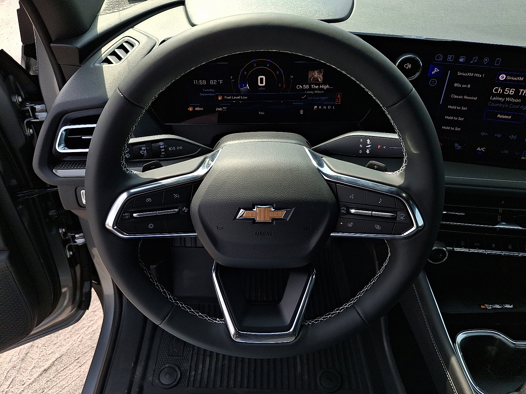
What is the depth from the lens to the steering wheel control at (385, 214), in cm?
41.2
